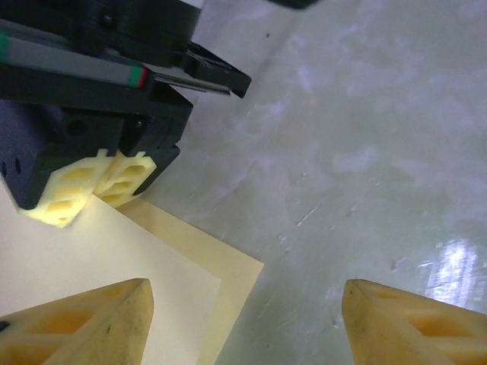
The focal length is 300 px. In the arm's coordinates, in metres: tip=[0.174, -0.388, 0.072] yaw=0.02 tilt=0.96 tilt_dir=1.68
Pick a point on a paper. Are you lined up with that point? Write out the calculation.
Paper: pixel (237, 270)
Going straight down, the gripper lands at: (262, 292)
Gap right in the image ≈ -0.013 m
Gap up in the image ≈ 0.010 m
Image right, in the arm's axes = (cos(yaw), sin(yaw)) = (cos(0.02), sin(0.02)) = (1.000, 0.020)
Image up, in the arm's axes = (-sin(yaw), cos(yaw)) = (-0.020, 1.000)
Move = gap right × image right + gap up × image up = -0.013 × (1.000, 0.020) + 0.010 × (-0.020, 1.000) = (-0.013, 0.010) m
Target = tip + move = (0.174, -0.388) + (-0.013, 0.010) = (0.161, -0.378) m
Length of the move = √((-0.013)² + 0.010²) = 0.016 m
Lined up (within 0.02 m)? 0.016 < 0.02, so yes
